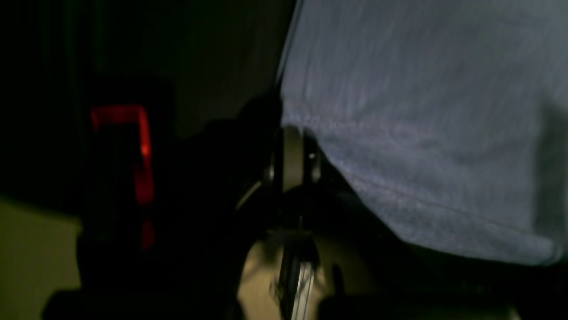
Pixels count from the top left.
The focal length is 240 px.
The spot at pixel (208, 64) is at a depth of 160 mm.
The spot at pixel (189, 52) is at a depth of 157 mm.
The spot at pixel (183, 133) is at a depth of 166 mm.
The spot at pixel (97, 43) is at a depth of 154 mm.
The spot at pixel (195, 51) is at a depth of 157 mm.
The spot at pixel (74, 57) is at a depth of 154 mm.
